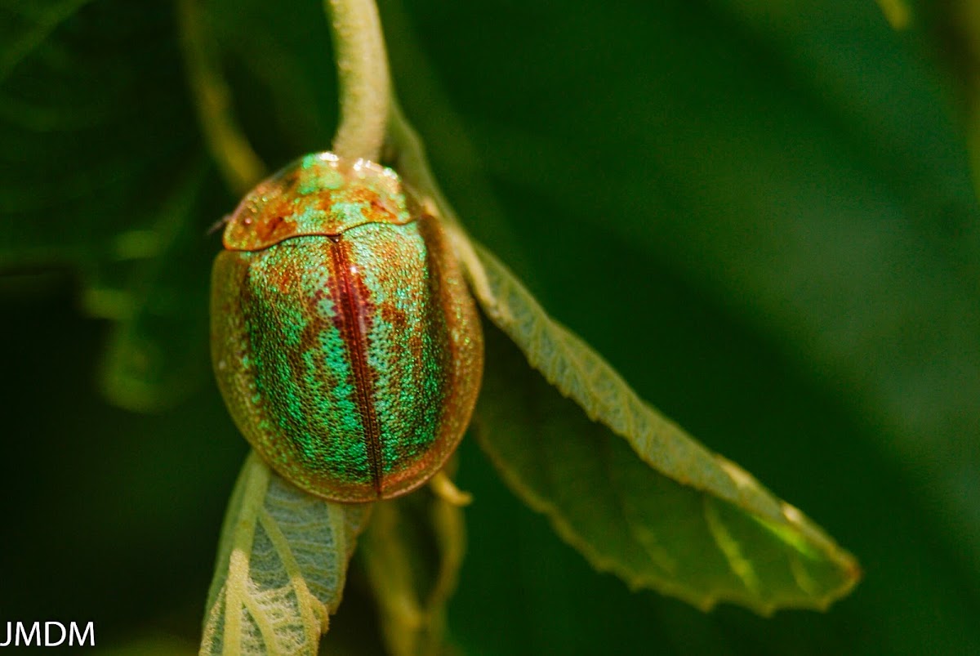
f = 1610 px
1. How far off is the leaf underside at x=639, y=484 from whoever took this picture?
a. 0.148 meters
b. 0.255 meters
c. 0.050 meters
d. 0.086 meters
c
